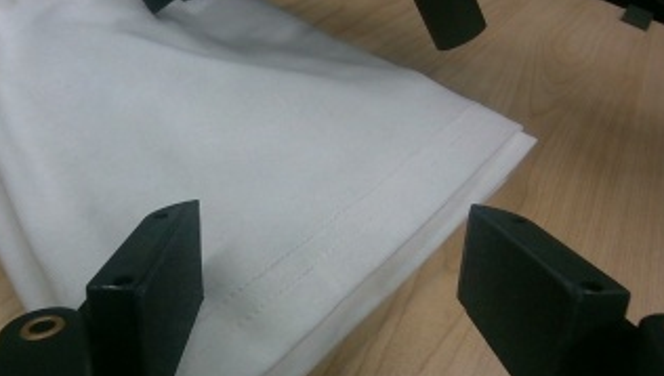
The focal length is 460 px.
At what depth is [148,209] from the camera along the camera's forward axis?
0.336ft

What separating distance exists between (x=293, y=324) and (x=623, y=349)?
5.5cm

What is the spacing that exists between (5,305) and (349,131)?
0.375ft

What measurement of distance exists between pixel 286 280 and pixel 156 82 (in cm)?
9.1

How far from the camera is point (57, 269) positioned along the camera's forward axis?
8.5 centimetres

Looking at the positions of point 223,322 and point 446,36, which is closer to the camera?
point 223,322

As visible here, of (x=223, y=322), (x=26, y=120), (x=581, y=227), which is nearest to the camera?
(x=223, y=322)

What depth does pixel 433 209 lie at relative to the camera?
0.450 ft

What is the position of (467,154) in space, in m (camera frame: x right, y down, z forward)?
(0.047, -0.012, 0.165)

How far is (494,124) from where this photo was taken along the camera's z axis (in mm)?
179

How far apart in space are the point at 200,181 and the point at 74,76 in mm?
65

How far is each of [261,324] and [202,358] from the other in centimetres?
1.3

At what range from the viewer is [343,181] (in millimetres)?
134

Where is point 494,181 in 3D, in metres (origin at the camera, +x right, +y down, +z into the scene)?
(0.058, -0.002, 0.169)

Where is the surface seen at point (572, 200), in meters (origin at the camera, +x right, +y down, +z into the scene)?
(0.101, 0.006, 0.203)

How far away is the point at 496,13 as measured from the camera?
33.8cm

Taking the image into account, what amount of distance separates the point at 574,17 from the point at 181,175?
356 millimetres

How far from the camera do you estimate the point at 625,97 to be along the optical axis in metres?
0.287

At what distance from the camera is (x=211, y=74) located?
160 mm

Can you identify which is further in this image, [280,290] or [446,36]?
[446,36]

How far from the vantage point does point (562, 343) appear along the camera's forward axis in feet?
0.233

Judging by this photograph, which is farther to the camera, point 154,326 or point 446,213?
point 446,213

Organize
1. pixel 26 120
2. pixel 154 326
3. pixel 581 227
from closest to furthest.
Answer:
pixel 154 326 → pixel 26 120 → pixel 581 227
